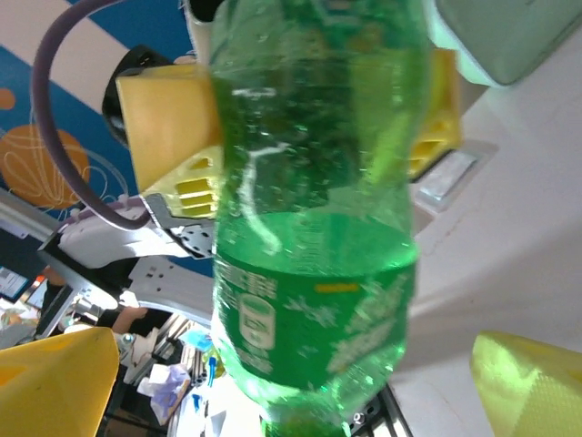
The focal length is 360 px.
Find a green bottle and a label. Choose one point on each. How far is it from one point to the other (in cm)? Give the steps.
Green bottle: pixel (320, 81), depth ~ 8.0 cm
Label: pixel (297, 330), depth ~ 8.8 cm
Gap in the image plane ~ 5.8 cm
Depth gap = 8.8 - 8.0 = 0.8 cm
Distance = sqrt(gap in the image plane**2 + depth gap**2) = sqrt(5.8**2 + 0.8**2) = 5.9 cm
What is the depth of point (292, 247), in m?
0.09
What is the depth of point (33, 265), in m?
0.77
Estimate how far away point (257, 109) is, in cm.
8.3
